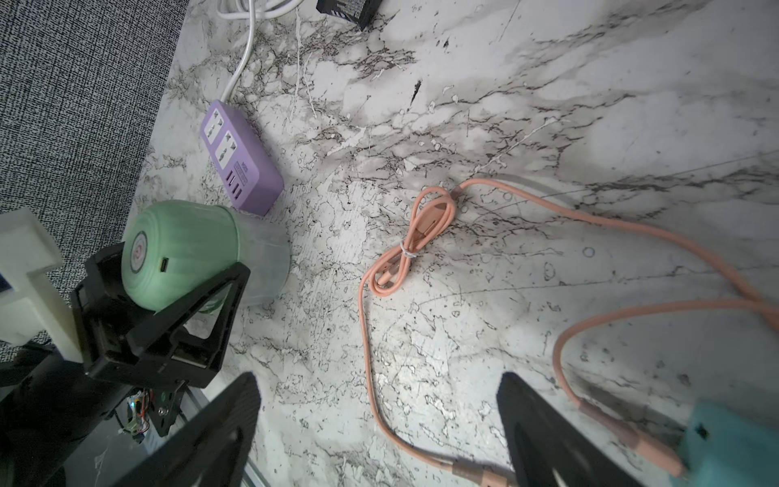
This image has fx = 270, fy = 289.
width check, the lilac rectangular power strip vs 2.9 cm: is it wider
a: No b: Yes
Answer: b
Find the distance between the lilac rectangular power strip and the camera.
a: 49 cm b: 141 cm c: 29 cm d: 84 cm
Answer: c
